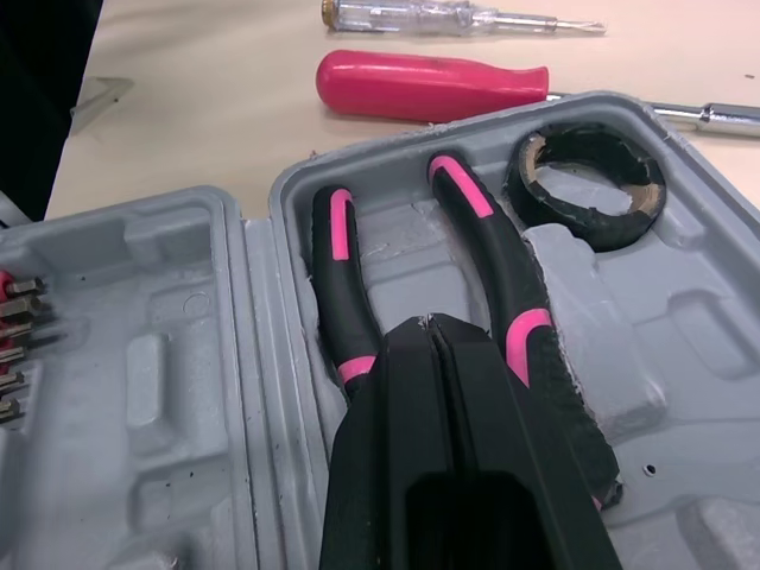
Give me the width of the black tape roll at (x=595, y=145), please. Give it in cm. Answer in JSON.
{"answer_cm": 4.5}
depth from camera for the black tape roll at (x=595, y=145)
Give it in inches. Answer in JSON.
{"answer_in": 5.8}
